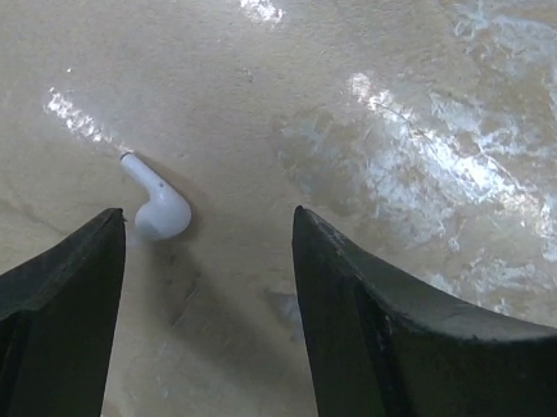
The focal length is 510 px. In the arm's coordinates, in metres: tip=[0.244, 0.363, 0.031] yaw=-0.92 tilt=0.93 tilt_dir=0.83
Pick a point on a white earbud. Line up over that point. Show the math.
White earbud: pixel (163, 216)
Going straight down, the gripper lands at: (219, 215)
Gap right in the image ~ -0.019 m
Gap up in the image ~ 0.000 m
Image right, in the arm's axes = (cos(yaw), sin(yaw)) = (cos(-0.92), sin(-0.92)) = (0.606, -0.796)
Image up, in the arm's axes = (-sin(yaw), cos(yaw)) = (0.796, 0.606)
Move = gap right * image right + gap up * image up = -0.019 * (0.606, -0.796) + 0.000 * (0.796, 0.606) = (-0.012, 0.015) m
Goal = tip + move = (0.244, 0.363) + (-0.012, 0.015) = (0.232, 0.378) m
Length of the move = sqrt((-0.012)**2 + 0.015**2) = 0.019 m
Lined up already (within 0.02 m)? 0.019 < 0.02, so yes
